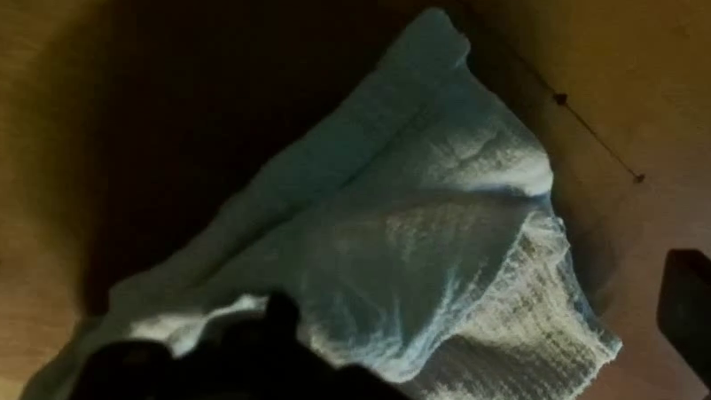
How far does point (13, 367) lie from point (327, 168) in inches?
3.89

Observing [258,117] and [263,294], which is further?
[258,117]

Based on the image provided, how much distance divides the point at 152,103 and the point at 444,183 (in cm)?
7.6

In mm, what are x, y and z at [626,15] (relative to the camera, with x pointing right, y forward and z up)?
(87, 206, 59)

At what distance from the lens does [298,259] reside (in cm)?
14.7

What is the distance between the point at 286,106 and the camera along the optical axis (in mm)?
169

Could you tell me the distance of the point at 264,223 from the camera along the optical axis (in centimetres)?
15.8

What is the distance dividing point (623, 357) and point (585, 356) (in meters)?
0.09

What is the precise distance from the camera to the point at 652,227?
0.28m

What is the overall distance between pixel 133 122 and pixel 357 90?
5.6cm

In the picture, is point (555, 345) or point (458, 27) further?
point (555, 345)

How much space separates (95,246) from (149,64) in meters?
0.05

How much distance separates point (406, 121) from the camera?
0.17 meters

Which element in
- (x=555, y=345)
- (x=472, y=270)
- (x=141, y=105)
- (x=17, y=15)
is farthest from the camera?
(x=555, y=345)

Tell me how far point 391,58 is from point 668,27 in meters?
0.11

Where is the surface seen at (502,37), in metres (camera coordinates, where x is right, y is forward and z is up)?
(0.043, 0.188, 0.048)

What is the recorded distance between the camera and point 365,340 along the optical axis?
0.16 m

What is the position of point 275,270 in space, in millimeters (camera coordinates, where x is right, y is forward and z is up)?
(-18, 146, -16)

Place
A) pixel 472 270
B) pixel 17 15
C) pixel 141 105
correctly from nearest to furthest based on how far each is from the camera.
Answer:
1. pixel 17 15
2. pixel 141 105
3. pixel 472 270

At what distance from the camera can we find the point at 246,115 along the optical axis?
16.5cm

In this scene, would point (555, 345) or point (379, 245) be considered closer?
point (379, 245)

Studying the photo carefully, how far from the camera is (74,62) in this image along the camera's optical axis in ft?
0.46

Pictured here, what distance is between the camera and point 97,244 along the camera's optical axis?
0.547 feet
